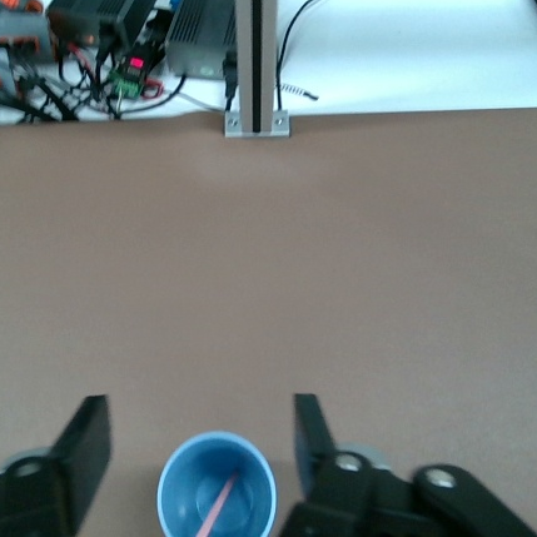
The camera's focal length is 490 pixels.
In the approach direction, what's the distance between the fingertips and the chopstick at (219, 506)? Round it. Don't use digits. Nineteen centimetres.
Up or down in my own frame, to aim at the chopstick at (219, 506)? Down.
